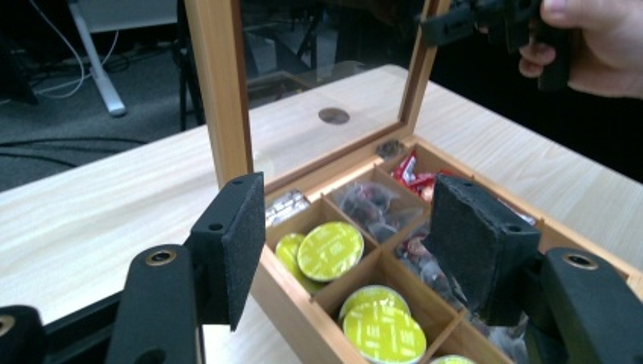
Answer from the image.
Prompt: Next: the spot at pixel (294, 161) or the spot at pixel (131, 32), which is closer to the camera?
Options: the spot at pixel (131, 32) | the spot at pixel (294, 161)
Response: the spot at pixel (294, 161)

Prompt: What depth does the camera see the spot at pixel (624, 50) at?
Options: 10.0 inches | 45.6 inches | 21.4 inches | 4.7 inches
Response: 10.0 inches

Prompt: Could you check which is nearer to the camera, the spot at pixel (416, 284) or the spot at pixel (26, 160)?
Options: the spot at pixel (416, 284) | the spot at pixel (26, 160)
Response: the spot at pixel (416, 284)

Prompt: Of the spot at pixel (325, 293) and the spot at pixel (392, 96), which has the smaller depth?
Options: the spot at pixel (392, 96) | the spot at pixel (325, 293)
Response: the spot at pixel (325, 293)

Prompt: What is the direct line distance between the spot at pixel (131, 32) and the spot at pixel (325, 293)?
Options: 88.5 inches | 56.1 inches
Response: 88.5 inches

